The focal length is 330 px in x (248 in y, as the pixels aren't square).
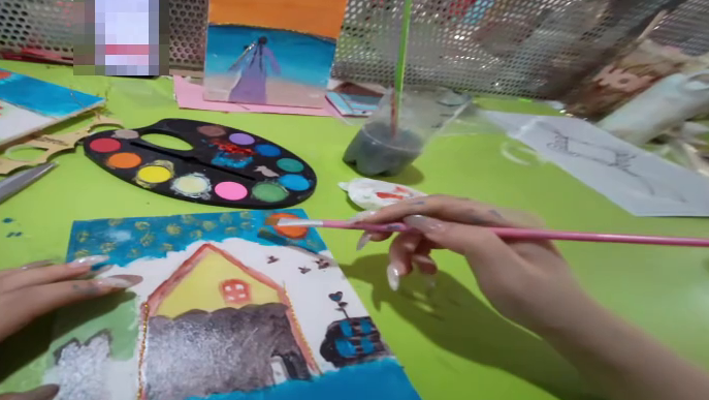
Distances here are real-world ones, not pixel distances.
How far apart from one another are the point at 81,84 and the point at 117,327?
0.39 metres

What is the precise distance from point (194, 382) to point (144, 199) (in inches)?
6.39

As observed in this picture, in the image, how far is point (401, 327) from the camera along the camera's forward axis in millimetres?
232

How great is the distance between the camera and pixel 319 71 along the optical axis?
445 millimetres

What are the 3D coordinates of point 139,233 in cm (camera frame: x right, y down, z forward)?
(-14.1, 3.1, 19.0)

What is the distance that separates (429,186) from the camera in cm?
40.5

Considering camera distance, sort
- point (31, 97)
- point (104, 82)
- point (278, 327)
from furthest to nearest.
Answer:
point (104, 82), point (31, 97), point (278, 327)

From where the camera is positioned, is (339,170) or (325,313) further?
(339,170)

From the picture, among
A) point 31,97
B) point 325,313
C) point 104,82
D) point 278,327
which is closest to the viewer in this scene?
point 278,327

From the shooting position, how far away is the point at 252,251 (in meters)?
0.22

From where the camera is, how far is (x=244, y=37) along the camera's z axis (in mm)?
376

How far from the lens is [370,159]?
0.36 m

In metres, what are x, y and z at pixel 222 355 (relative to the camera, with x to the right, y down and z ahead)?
(-0.065, 0.108, 0.159)

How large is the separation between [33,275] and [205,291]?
0.10m

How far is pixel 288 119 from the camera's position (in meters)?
0.41

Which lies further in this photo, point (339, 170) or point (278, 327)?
point (339, 170)

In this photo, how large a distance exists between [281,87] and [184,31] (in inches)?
6.69

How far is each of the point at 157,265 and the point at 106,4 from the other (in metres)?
0.48

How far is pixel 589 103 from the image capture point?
0.79 m

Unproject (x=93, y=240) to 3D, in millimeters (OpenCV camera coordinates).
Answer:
(-164, 36, 171)

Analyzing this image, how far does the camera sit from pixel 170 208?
0.720 feet

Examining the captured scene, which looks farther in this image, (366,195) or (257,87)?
(257,87)

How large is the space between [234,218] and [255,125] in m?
0.19
